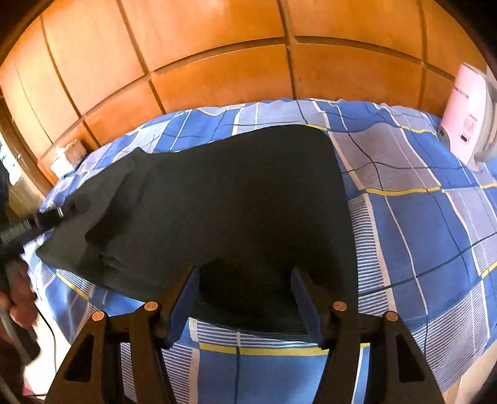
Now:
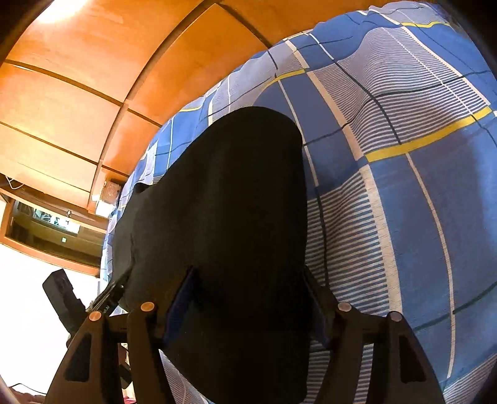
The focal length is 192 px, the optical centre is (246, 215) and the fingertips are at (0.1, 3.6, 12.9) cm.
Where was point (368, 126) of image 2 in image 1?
[368, 175]
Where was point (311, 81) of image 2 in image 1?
[330, 138]
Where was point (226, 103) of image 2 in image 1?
[252, 122]
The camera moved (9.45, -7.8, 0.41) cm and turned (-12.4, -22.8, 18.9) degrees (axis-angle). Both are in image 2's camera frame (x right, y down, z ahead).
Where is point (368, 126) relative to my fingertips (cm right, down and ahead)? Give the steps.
In image 1: (368, 175)
Lens distortion: too large to triangulate
Estimated depth ≈ 11.3 cm
Right of the camera ≈ 9.4 cm
Down from the camera ≈ -6.9 cm
Offset = (right, down, depth) − fingertips = (9.4, -6.9, 11.3) − (0.1, 3.6, 12.9) = (9.3, -10.5, -1.6) cm
Would the fingertips close on that exact spot? no
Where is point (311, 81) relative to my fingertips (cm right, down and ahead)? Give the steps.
In image 1: (330, 138)
Lens distortion: significant, but it mostly cancels in the depth
With the camera's turn undone = (330, 138) rotated by (12.4, 22.8, -18.9) degrees = (414, -5)
Shift in x = 414 − 311 = 103 px
Pixels from centre = 414 − 246 = 168 px
Depth = (focal length × move right − pixels from centre × move ahead) ÷ shift = (192 × 9.45 − 168 × 0.41) ÷ 103 = (1814.4 − 68.88) ÷ 103 = 1745.52 ÷ 103 = 16.9 cm
Right of the camera ≈ 7.4 cm
Down from the camera ≈ -15.3 cm
Offset = (right, down, depth) − fingertips = (7.4, -15.3, 16.9) − (0.1, 3.6, 12.9) = (7.3, -18.9, 4.0) cm
Would the fingertips close on that exact spot? no
